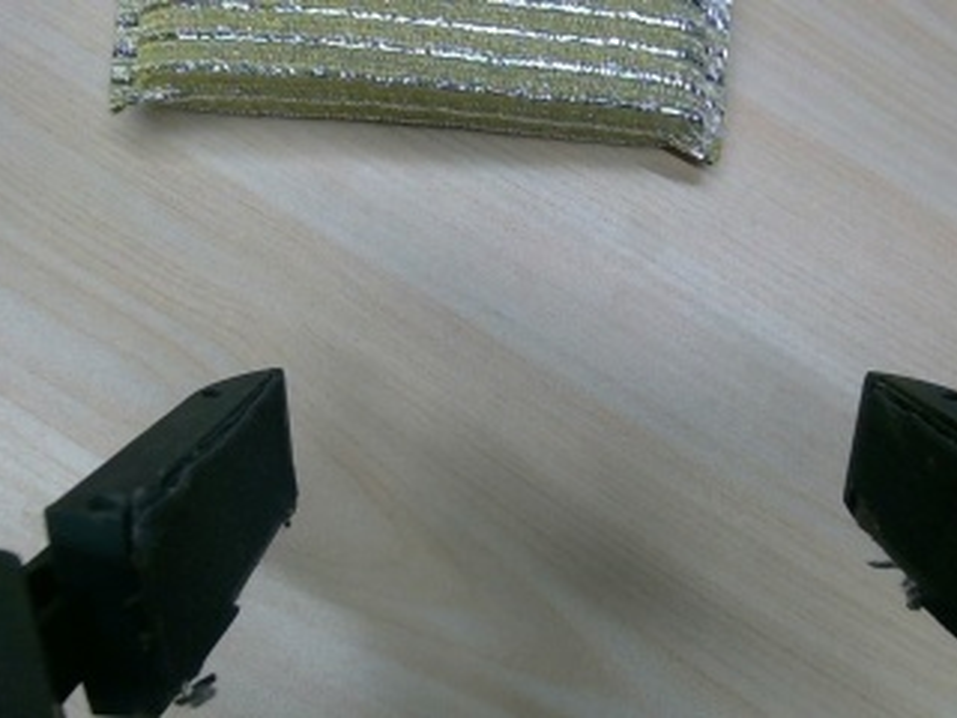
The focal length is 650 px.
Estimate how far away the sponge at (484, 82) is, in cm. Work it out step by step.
True span ≈ 13.1 cm
Endpoints: (112, 82), (725, 82)
Apparent span = 725 - 112 = 613 px
Distance = focal length × true span / apparent span = 650 × 13.1 / 613 = 13.9 cm
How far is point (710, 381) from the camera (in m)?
0.140
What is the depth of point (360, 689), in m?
0.123
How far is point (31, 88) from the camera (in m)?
0.140
